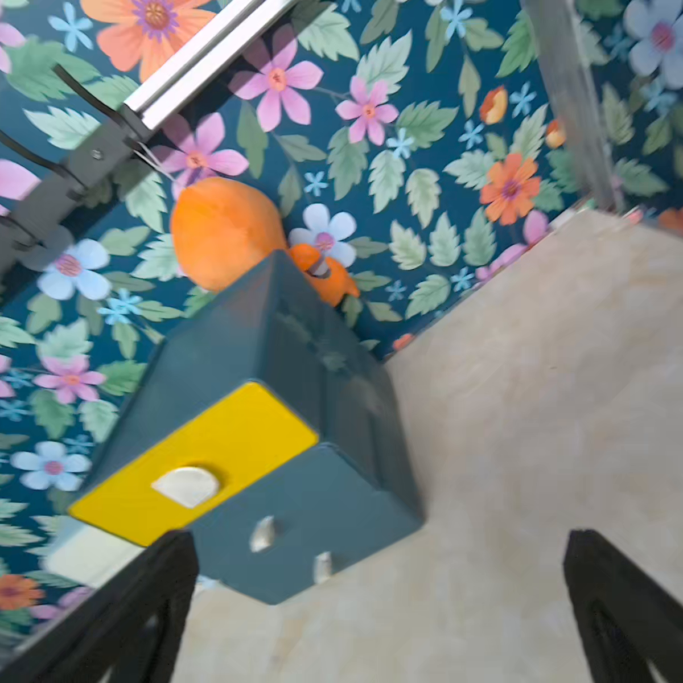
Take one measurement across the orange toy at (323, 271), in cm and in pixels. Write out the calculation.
Physical span ≈ 8.5 cm
Edge pixels: (303, 244), (343, 297)
Span in the image = √((343 - 303)² + (297 - 244)²) = 66 px
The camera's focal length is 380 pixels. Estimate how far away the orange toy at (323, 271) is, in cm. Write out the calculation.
Depth = focal length × physical span / span in the image = 380 × 8.5 / 66 = 48.9 cm
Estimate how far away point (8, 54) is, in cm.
35.8
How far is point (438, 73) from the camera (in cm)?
43.3
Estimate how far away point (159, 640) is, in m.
0.08
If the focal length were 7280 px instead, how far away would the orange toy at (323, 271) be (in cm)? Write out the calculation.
Depth = focal length × physical span / span in the image = 7280 × 8.5 / 66 = 937.6 cm
